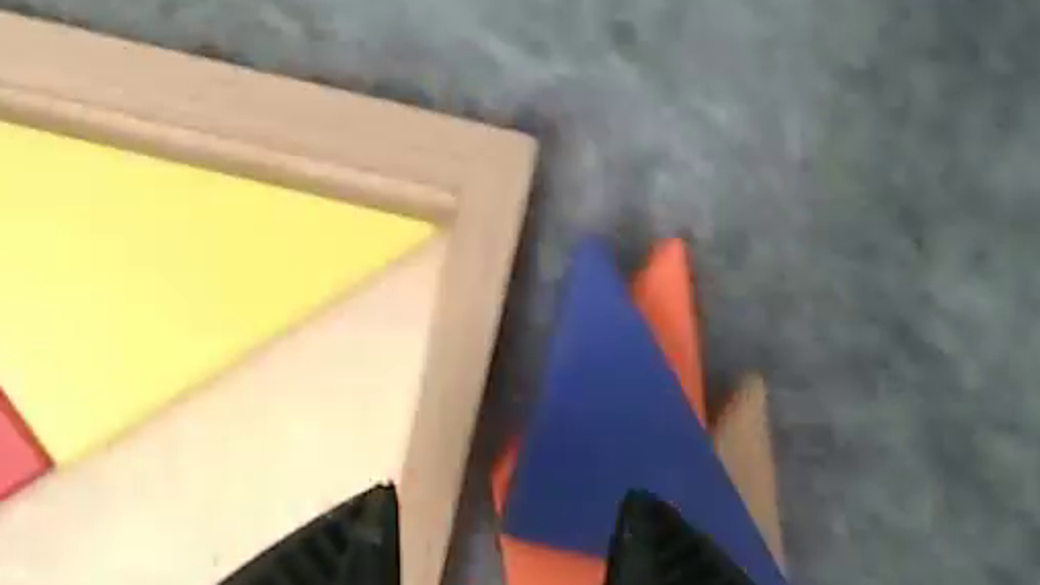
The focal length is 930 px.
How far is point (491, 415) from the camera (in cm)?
15.7
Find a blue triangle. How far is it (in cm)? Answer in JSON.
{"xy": [612, 430], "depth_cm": 14.2}
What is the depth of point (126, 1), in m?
0.14
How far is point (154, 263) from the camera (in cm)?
14.1
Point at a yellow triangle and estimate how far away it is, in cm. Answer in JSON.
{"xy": [107, 276], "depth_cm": 14.1}
